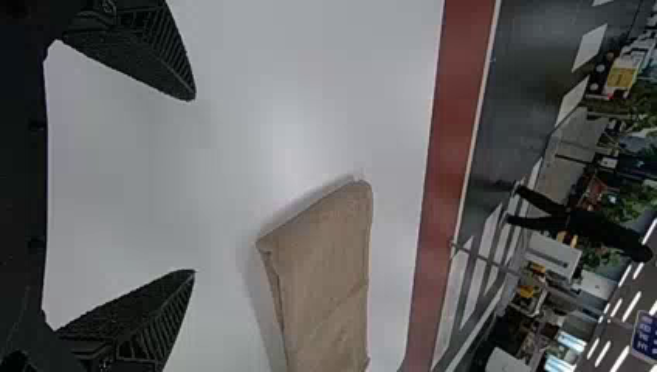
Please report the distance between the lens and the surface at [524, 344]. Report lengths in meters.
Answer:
7.894 meters.
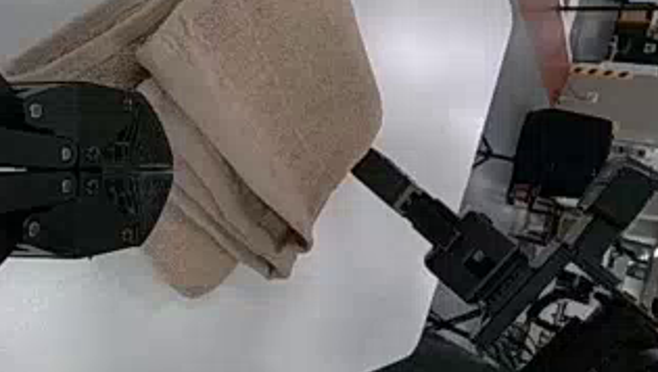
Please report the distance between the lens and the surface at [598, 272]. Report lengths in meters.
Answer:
0.327 meters.
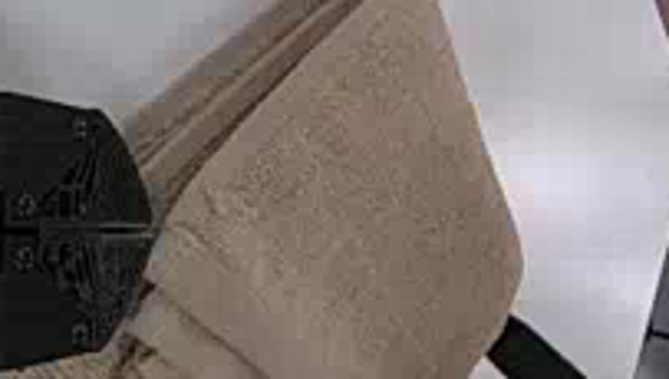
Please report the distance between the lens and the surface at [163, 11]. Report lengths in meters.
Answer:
0.237 meters.
